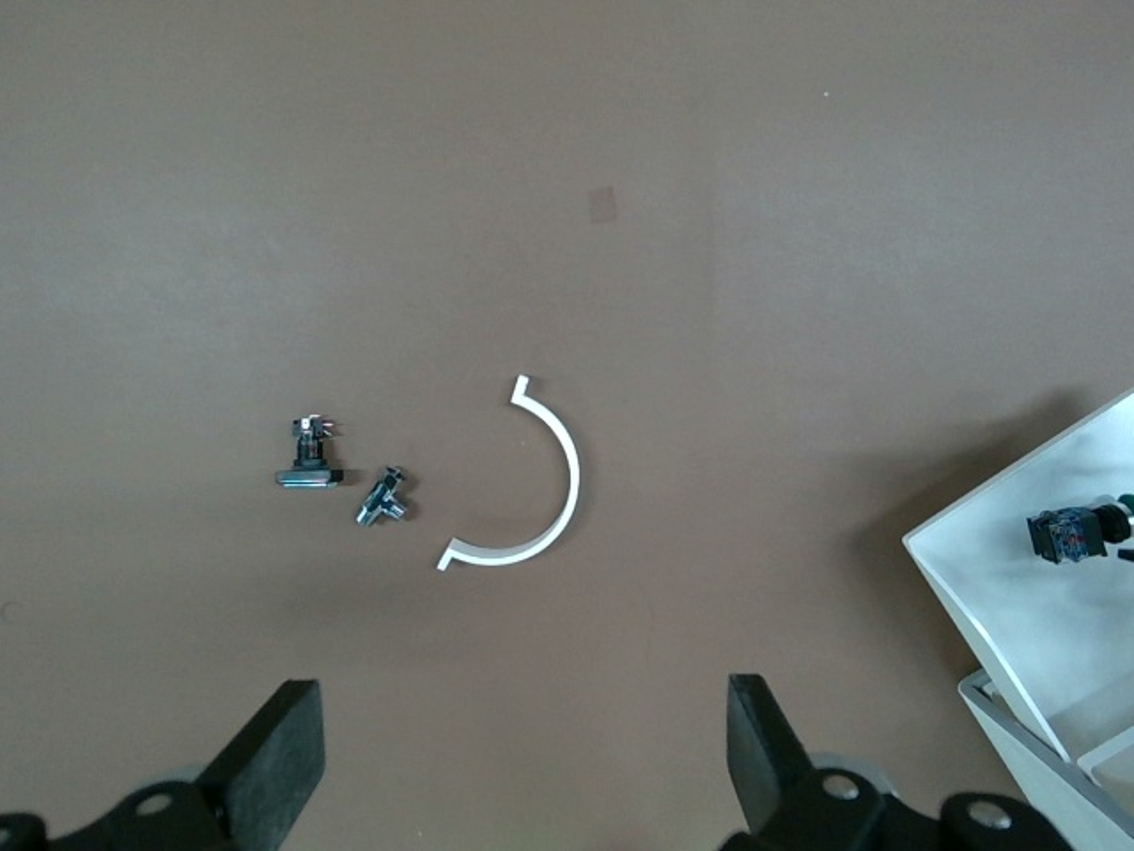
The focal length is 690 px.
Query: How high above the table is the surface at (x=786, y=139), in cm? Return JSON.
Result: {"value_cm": 0.0}
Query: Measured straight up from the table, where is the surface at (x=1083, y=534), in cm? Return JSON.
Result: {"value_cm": 10.6}
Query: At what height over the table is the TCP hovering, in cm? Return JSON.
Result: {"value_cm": 47.4}
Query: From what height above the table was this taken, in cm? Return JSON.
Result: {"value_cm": 62.8}
